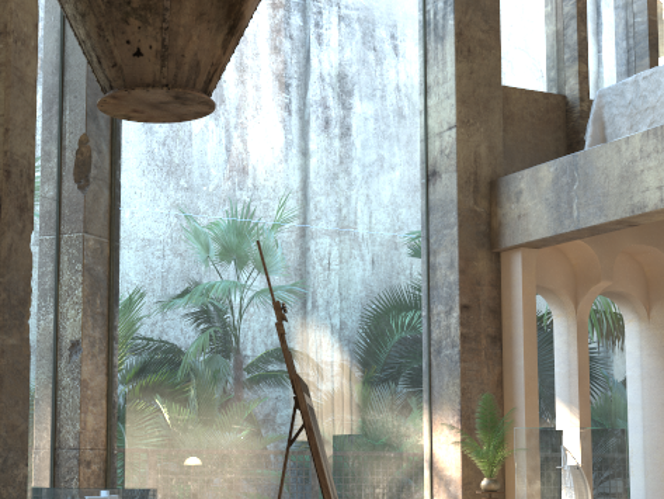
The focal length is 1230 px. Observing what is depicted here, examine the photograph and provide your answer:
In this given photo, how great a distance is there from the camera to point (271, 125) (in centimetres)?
5526

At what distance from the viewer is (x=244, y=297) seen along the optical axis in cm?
4918

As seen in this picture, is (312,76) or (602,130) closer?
(602,130)

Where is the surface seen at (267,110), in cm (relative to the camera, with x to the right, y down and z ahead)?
(-285, -603, 5415)

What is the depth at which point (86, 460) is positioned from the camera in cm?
1044

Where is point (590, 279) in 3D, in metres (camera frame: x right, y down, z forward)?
(2.60, 0.31, 12.92)

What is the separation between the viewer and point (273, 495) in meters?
52.3

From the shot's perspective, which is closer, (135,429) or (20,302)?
(20,302)

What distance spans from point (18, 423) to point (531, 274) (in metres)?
7.07

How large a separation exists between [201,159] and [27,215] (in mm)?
46554

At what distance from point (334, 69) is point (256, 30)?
157 inches

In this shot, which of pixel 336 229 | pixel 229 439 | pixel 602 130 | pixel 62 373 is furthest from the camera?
pixel 336 229

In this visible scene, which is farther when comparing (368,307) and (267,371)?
(368,307)

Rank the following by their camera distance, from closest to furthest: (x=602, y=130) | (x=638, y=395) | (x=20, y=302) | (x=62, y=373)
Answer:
(x=20, y=302), (x=62, y=373), (x=602, y=130), (x=638, y=395)

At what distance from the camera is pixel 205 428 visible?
154 feet

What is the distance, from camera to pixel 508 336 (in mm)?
12367

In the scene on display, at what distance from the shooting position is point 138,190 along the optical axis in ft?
169

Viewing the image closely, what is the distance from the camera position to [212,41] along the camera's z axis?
8.35m

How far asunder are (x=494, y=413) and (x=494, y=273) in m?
1.62

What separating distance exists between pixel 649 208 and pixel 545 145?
2641 mm

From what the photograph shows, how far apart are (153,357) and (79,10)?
41690 mm

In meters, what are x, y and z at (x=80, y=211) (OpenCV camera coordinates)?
(-2.21, -0.34, 10.74)

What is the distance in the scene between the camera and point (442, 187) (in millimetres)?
12672
